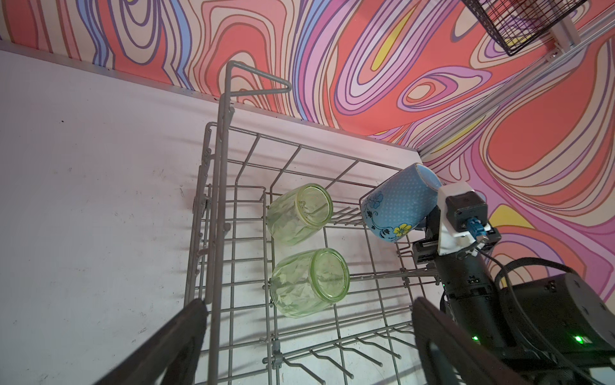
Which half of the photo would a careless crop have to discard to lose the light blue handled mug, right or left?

right

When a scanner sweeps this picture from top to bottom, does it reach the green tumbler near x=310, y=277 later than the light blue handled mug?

yes

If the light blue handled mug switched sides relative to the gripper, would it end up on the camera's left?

yes

